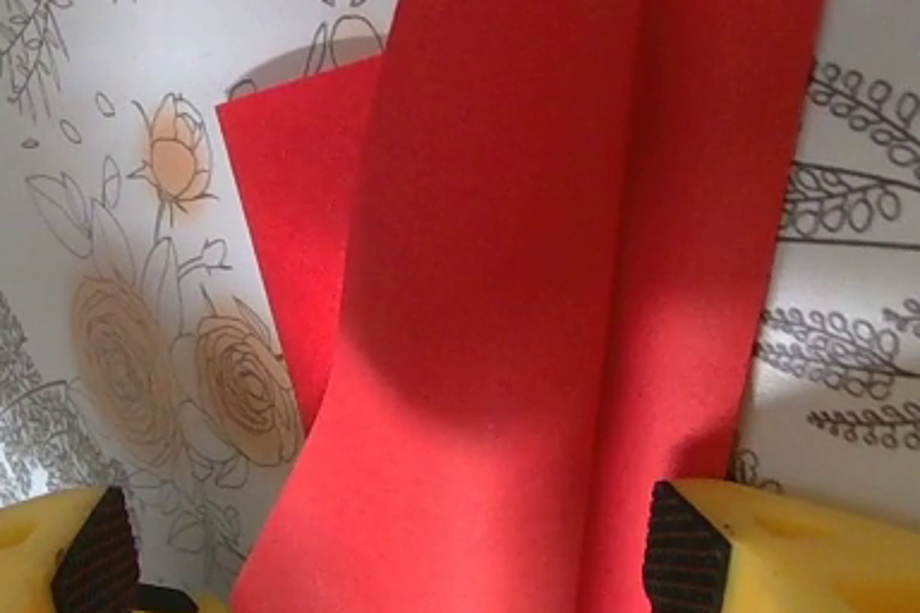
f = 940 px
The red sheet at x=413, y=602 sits 2 cm from the gripper's fingertips.
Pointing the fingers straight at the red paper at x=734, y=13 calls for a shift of 3 cm to the right and 5 cm up.
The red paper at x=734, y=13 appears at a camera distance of 8 cm.
